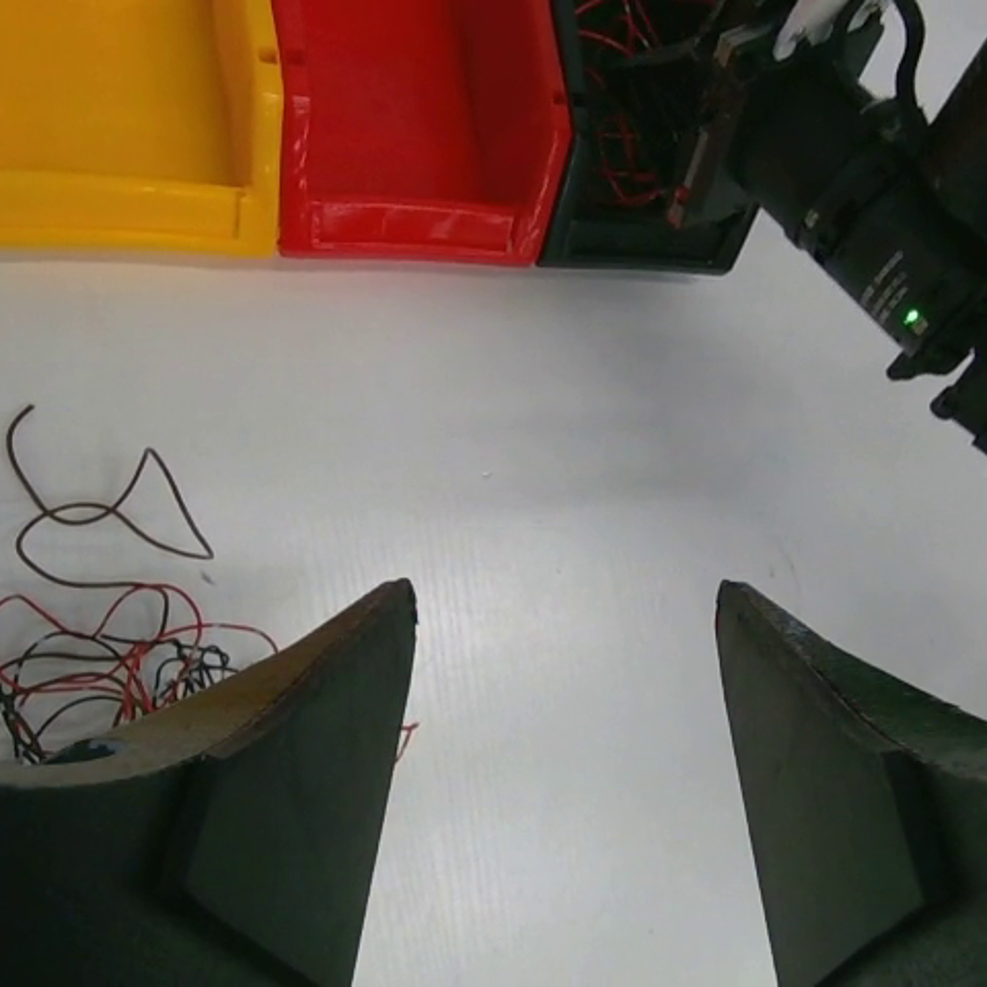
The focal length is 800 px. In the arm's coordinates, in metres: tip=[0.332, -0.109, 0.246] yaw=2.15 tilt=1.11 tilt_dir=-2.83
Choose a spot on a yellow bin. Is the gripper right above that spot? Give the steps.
Yellow bin: pixel (77, 122)
Where the gripper would land: (322, 631)
Error right in the picture ~ -0.113 m
Error up in the picture ~ 0.210 m
Picture right, in the arm's axes = (cos(yaw), sin(yaw)) = (cos(2.15), sin(2.15)) = (-0.547, 0.837)
Picture up, in the arm's axes = (-sin(yaw), cos(yaw)) = (-0.837, -0.547)
Move = error right * picture right + error up * picture up = -0.113 * (-0.547, 0.837) + 0.210 * (-0.837, -0.547) = (-0.114, -0.209) m
Target = tip + move = (0.332, -0.109) + (-0.114, -0.209) = (0.218, -0.318) m
Length of the move = sqrt((-0.114)**2 + (-0.209)**2) = 0.238 m
Lined up (within 0.02 m)? 0.238 >= 0.02, so no
